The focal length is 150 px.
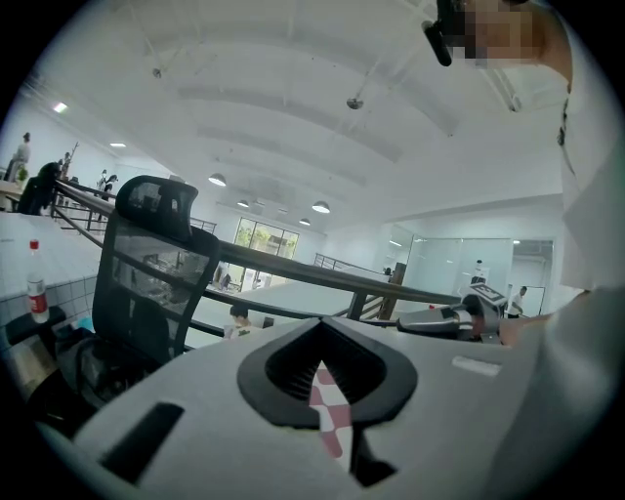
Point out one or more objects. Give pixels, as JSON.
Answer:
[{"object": "point", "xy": [322, 325]}]

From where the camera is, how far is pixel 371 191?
4.131m

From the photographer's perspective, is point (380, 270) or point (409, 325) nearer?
point (409, 325)

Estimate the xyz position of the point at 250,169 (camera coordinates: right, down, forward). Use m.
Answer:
(-2.241, -2.756, 4.504)

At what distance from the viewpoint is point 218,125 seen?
2854mm

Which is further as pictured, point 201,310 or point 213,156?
point 213,156

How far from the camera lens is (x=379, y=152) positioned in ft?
9.790

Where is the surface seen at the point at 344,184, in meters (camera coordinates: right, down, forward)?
(0.919, -2.086, 4.461)

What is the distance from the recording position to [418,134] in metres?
2.118

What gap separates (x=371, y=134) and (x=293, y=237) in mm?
4799

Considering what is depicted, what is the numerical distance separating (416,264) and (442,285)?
107.2 centimetres

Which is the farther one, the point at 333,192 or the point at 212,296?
the point at 333,192

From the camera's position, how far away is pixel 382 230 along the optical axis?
3.704 metres

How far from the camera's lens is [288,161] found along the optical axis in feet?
13.216

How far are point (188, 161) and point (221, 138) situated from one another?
179.7 centimetres

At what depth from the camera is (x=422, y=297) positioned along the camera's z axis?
826mm

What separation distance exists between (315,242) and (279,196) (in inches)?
97.99

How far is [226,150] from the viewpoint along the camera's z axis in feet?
12.237
